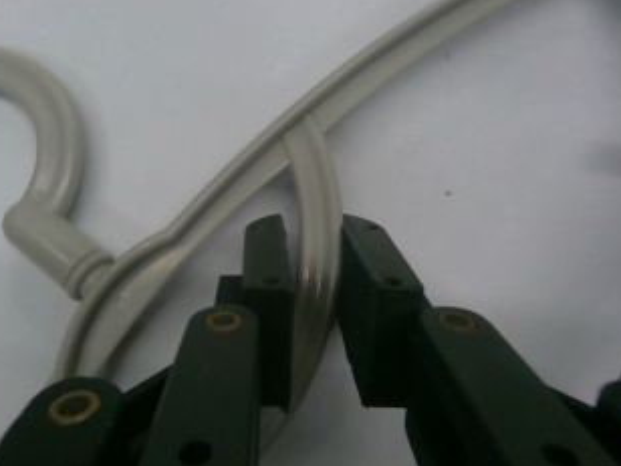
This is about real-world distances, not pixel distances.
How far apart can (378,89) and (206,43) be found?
49 millimetres

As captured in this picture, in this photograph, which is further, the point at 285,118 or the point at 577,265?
the point at 577,265

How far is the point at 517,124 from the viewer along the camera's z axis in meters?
0.125

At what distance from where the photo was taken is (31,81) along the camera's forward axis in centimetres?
11.2

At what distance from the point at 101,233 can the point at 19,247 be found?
0.065 ft

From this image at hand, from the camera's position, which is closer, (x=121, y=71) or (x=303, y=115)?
(x=303, y=115)

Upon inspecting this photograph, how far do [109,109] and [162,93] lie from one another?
0.049 ft

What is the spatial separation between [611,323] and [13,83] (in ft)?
0.563

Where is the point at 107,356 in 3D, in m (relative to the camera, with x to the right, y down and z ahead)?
(-0.043, 0.026, 0.088)

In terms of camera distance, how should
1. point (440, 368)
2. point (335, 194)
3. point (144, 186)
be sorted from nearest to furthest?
point (440, 368) → point (335, 194) → point (144, 186)

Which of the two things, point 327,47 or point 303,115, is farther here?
point 327,47

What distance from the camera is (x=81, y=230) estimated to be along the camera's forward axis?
11.1cm

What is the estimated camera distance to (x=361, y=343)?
7.9 cm

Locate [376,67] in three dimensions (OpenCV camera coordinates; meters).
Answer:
(0.017, -0.044, 0.118)

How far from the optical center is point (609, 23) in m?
0.131

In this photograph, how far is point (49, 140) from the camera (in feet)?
0.363

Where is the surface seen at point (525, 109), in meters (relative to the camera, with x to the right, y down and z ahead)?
(0.059, -0.034, 0.126)

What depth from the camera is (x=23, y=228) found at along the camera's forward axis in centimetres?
10.2

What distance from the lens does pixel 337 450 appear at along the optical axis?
0.111 m

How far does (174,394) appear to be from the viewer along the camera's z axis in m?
0.054

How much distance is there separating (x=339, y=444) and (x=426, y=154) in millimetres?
79

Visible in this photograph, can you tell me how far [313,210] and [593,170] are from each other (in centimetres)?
8.5

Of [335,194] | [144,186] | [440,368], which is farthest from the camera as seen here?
[144,186]
